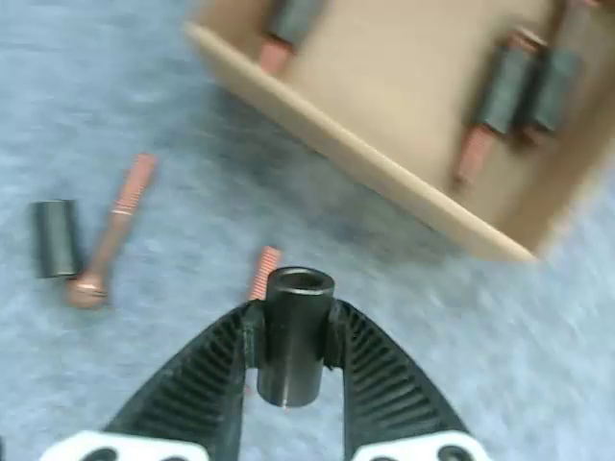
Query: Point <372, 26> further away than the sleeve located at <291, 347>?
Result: Yes
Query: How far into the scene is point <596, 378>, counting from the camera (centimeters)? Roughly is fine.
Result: 20 centimeters
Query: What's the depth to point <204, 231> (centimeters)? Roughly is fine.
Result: 21 centimeters
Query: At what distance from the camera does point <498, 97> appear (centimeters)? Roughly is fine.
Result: 19 centimeters
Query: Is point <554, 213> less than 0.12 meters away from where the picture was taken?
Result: No
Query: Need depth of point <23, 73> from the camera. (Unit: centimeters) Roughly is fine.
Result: 21 centimeters
